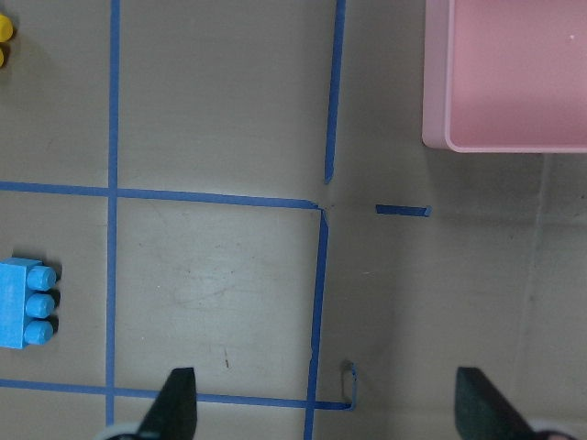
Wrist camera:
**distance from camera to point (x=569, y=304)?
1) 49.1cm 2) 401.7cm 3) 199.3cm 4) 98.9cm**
1)

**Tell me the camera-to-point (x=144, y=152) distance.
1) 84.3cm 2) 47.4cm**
2)

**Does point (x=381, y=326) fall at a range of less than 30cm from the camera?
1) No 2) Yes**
1)

